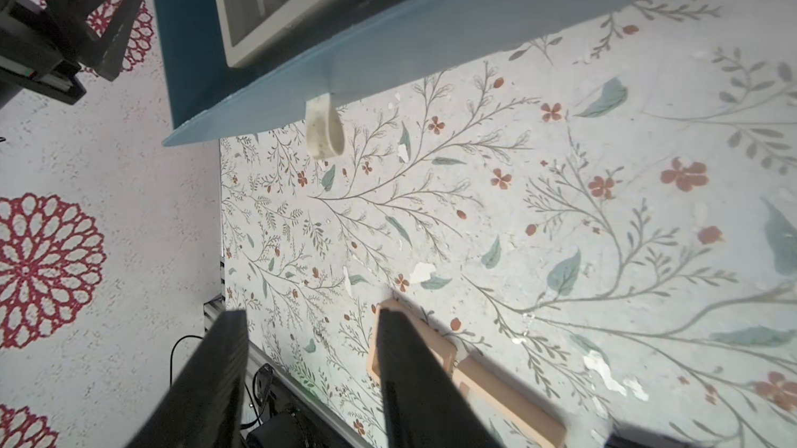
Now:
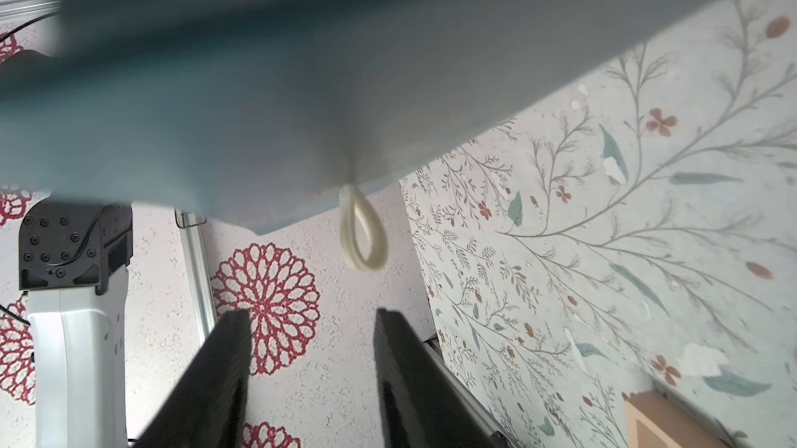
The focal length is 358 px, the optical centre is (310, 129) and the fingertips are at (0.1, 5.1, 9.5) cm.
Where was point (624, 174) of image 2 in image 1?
[408, 156]
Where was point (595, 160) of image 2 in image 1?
[393, 145]
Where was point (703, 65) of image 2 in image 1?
[463, 95]
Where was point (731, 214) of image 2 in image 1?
[456, 183]
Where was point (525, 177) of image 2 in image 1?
[342, 153]
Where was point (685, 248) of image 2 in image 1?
[430, 203]
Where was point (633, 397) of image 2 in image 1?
[378, 305]
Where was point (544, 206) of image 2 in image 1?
[351, 176]
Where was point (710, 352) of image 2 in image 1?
[428, 266]
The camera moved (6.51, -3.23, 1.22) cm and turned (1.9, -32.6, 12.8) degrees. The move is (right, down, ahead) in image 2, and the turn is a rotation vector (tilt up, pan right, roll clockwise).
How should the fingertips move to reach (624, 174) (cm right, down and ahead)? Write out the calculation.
Same point in image 1: (408, 156)
Lens distortion: small
Without the rotation = (408, 156) rotated by (-1.9, 32.6, -12.8) degrees = (713, 120)
Disparity in x = 713 − 624 = 89 px
Pixels from centre = 713 − 310 = 403 px
Depth = (focal length × move right − pixels from centre × move ahead) ÷ disparity = (358 × 6.51 − 403 × 1.22) ÷ 89 = (2330.58 − 491.66) ÷ 89 = 1838.92 ÷ 89 = 20.7 cm
Right of the camera ≈ 18.2 cm
Down from the camera ≈ 2.4 cm
Offset = (right, down, depth) − fingertips = (18.2, 2.4, 20.7) − (0.1, 5.1, 9.5) = (18.1, -2.7, 11.2) cm
Between the fingers? no
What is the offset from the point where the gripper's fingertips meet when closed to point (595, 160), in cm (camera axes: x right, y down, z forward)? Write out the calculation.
Same point in image 1: (393, 145)
Lens distortion: small
Without the rotation = (393, 145) rotated by (-1.9, 32.6, -12.8) degrees = (679, 110)
Disparity in x = 679 − 595 = 84 px
Pixels from centre = 679 − 310 = 369 px
Depth = (focal length × move right − pixels from centre × move ahead) ÷ disparity = (358 × 6.51 − 369 × 1.22) ÷ 84 = (2330.58 − 450.18) ÷ 84 = 1880.4 ÷ 84 = 22.4 cm
Right of the camera ≈ 17.9 cm
Down from the camera ≈ 1.8 cm
Offset = (right, down, depth) − fingertips = (17.9, 1.8, 22.4) − (0.1, 5.1, 9.5) = (17.8, -3.3, 12.9) cm
Between the fingers? no
